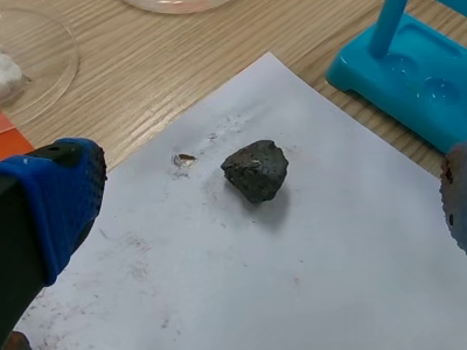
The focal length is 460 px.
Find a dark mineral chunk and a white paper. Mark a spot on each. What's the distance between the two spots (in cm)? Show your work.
Dark mineral chunk: pixel (256, 168), depth ≈ 17.7 cm
White paper: pixel (326, 308), depth ≈ 16.6 cm
Difference in the image plane ≈ 5.6 cm
Depth difference = 17.7 - 16.6 = 1.1 cm
Distance = sqrt(difference in the image plane^2 + depth difference^2) = sqrt(5.6^2 + 1.1^2) = 5.7 cm
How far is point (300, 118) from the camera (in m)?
0.213
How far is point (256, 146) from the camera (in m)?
0.189
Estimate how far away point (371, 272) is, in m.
0.174
